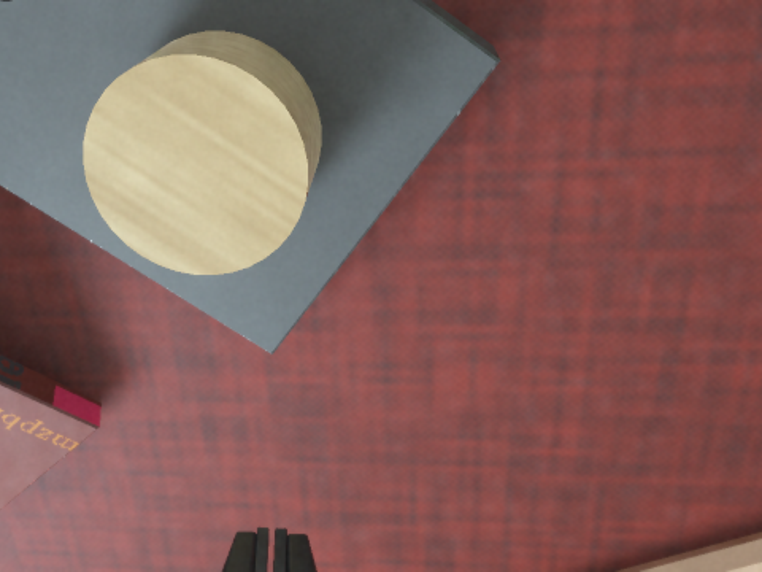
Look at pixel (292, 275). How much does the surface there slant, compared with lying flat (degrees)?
~0 deg

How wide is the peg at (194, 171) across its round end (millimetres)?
~34 mm

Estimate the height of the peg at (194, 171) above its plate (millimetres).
~20 mm

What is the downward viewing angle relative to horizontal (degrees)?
~63 deg

